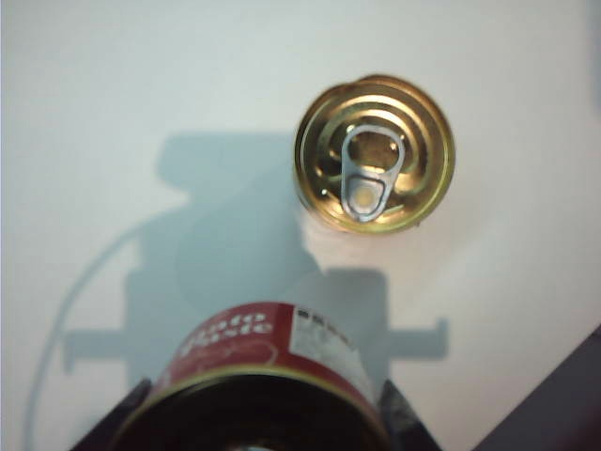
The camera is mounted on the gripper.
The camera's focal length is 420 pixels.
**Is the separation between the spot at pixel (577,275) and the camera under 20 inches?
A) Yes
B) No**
A

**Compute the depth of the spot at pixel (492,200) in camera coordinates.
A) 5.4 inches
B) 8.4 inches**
B

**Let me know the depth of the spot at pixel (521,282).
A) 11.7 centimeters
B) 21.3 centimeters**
B

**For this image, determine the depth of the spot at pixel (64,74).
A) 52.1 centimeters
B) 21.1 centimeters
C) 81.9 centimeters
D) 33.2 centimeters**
B

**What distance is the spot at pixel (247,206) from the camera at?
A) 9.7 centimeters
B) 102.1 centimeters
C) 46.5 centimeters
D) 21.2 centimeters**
D

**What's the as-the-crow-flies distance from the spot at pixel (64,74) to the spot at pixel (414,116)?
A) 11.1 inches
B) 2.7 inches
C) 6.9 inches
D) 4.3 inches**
C

